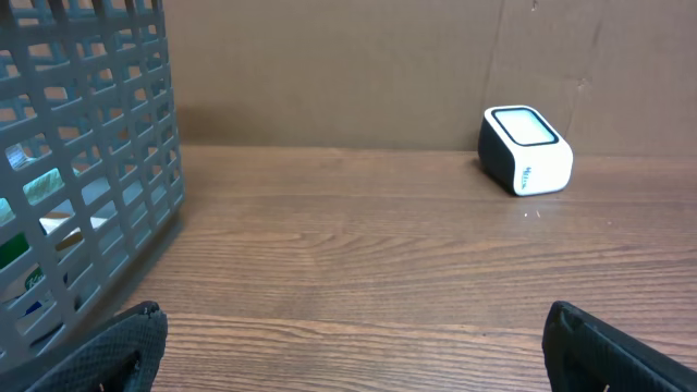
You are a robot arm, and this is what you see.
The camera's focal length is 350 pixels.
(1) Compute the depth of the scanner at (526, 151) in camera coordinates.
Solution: 45.5 centimetres
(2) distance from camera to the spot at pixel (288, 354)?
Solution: 27.3 centimetres
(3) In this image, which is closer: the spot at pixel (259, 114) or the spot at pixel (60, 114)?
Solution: the spot at pixel (60, 114)
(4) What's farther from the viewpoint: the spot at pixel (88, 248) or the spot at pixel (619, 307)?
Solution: the spot at pixel (619, 307)
